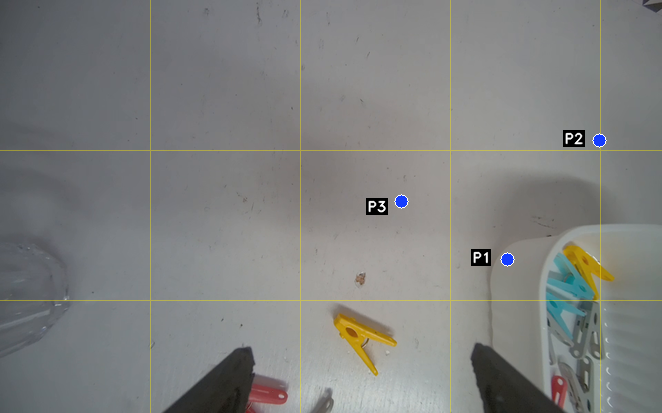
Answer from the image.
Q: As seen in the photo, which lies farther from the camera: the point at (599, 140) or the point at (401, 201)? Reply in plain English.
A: The point at (599, 140), by depth.
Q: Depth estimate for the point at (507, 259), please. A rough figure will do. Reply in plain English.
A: It's roughly 212 mm from the lens.
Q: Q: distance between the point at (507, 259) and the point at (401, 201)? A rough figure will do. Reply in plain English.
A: Roughly 108 mm in a straight line.
